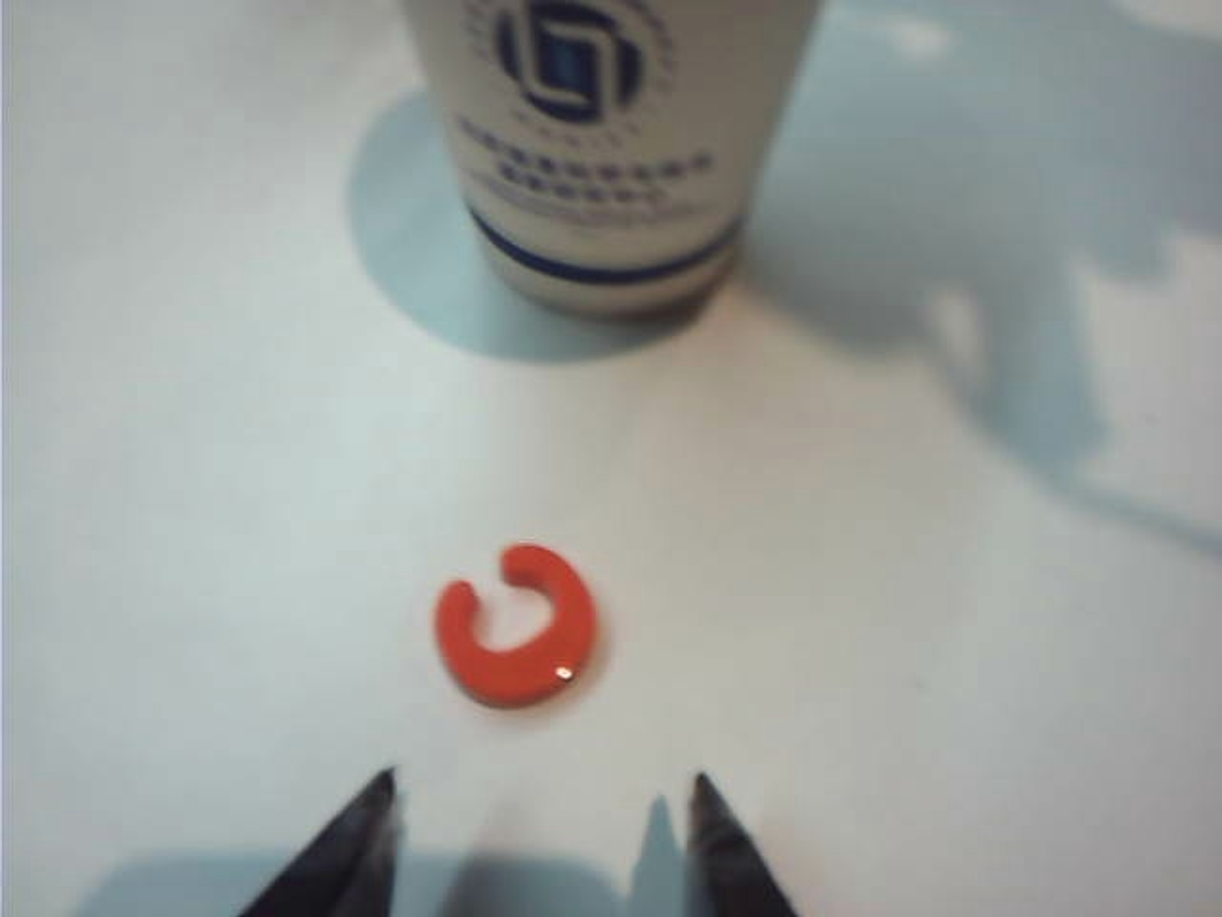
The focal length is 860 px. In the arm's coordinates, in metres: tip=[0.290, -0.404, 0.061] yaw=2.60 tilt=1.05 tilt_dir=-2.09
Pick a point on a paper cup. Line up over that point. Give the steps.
Paper cup: pixel (613, 123)
Spot straight below the gripper: (563, 843)
Gap right in the image ~ 0.006 m
Gap up in the image ~ 0.079 m
Image right, in the arm's axes = (cos(yaw), sin(yaw)) = (cos(2.60), sin(2.60)) = (-0.857, 0.516)
Image up, in the arm's axes = (-sin(yaw), cos(yaw)) = (-0.516, -0.857)
Move = gap right * image right + gap up * image up = 0.006 * (-0.857, 0.516) + 0.079 * (-0.516, -0.857) = (-0.046, -0.065) m
New position = tip + move = (0.290, -0.404) + (-0.046, -0.065) = (0.244, -0.469) m
Distance to move = sqrt((-0.046)**2 + (-0.065)**2) = 0.080 m
Lined up already (within 0.02 m)? 0.080 >= 0.02, so no
